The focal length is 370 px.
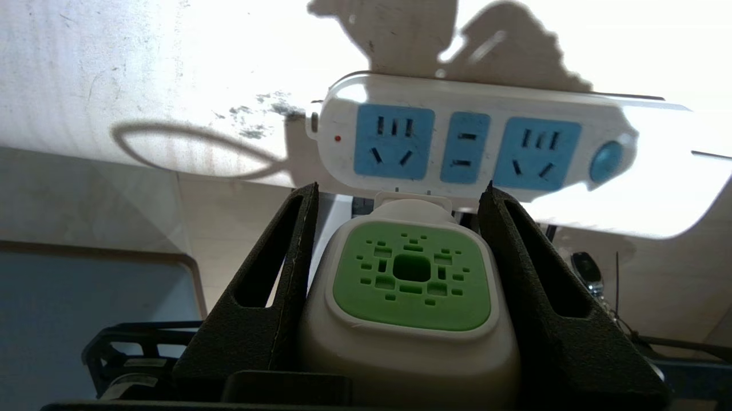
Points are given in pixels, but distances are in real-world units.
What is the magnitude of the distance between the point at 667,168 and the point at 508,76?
0.334ft

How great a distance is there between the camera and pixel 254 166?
22.5cm

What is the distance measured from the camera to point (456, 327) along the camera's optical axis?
0.238 feet

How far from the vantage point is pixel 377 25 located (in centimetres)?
18.3

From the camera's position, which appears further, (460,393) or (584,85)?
(584,85)

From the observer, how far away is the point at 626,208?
0.708ft

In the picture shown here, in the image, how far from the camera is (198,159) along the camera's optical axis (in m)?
0.224

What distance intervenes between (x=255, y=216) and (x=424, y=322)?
3.560 feet

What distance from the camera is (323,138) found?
20.7cm

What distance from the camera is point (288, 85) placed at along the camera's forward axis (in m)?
0.199

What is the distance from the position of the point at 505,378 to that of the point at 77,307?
1294 mm

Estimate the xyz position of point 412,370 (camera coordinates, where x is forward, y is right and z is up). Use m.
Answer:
(0.068, 0.009, -0.029)

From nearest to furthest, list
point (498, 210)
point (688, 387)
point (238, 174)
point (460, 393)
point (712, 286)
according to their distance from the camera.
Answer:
point (460, 393), point (498, 210), point (238, 174), point (688, 387), point (712, 286)

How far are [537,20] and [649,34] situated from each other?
0.173 ft

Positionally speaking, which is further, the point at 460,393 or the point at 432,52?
the point at 432,52

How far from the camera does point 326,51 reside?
190 mm

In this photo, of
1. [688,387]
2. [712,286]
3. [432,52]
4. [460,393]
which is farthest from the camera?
[712,286]

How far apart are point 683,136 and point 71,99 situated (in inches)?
13.06

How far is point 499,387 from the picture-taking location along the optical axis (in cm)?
6.9

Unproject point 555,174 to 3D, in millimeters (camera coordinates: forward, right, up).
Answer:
(205, 105, 20)

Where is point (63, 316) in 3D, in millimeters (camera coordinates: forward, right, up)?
(1009, -824, -288)

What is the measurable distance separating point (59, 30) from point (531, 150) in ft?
0.837

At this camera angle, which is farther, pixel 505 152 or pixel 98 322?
pixel 98 322
